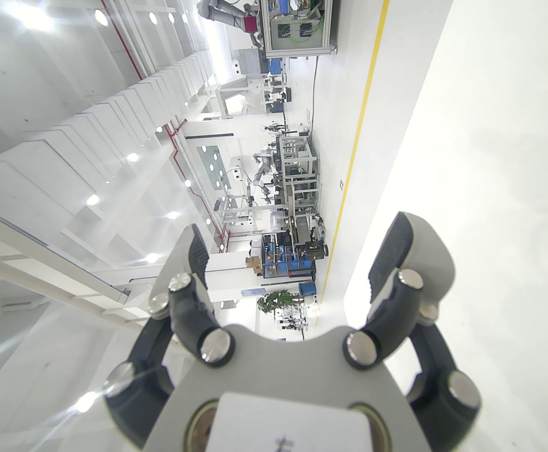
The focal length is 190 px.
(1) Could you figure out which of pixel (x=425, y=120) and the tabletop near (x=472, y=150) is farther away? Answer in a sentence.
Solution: My answer is pixel (x=425, y=120).
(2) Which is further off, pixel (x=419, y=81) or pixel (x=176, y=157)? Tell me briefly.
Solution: Pixel (x=176, y=157).
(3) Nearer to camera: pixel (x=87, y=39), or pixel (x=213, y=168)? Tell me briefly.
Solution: Going with pixel (x=87, y=39).
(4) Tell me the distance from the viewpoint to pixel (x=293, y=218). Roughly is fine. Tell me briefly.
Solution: Around 4.7 metres.
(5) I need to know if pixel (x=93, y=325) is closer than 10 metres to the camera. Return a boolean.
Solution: True
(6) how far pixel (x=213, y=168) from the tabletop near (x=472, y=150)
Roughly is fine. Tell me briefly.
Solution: Best guess: 7.9 metres.
